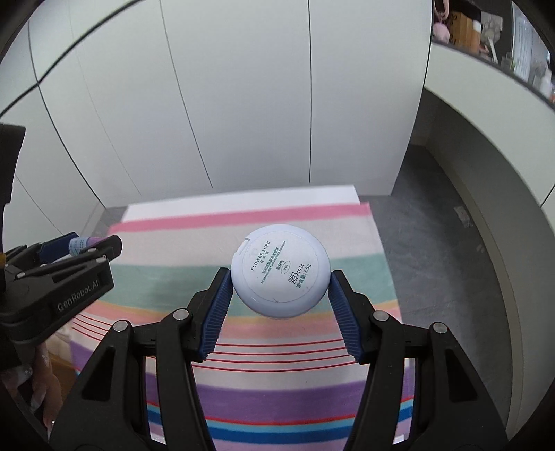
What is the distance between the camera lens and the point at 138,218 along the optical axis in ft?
1.343

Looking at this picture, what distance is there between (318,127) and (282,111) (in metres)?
0.149

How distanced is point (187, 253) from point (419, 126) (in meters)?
1.641

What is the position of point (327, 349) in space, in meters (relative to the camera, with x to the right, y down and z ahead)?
(0.064, 0.171, 0.239)

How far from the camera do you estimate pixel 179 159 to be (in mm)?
857

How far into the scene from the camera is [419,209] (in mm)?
928

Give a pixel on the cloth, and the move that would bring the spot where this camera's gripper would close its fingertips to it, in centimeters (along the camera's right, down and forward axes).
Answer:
[242, 228], offset (-6.5, -2.0, 24.5)

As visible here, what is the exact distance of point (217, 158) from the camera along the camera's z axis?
85.9 cm

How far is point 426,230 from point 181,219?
3.321ft

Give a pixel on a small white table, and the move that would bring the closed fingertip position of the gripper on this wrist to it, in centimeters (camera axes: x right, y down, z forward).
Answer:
(242,197), offset (-7.3, -7.9, 29.2)

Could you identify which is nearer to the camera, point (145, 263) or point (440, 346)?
point (440, 346)

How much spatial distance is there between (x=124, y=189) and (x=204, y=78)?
32.31 inches

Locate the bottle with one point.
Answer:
(81, 243)

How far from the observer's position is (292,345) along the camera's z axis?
0.247m

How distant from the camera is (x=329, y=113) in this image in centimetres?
69.2

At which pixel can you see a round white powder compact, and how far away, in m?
(280, 271), 0.106 m

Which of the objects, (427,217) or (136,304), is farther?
(427,217)

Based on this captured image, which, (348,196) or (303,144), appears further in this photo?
(303,144)

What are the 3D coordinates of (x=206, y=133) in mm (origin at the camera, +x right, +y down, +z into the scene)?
(-285, -337, 763)

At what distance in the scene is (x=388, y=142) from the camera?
76.2cm

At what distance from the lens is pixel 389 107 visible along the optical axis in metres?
0.640
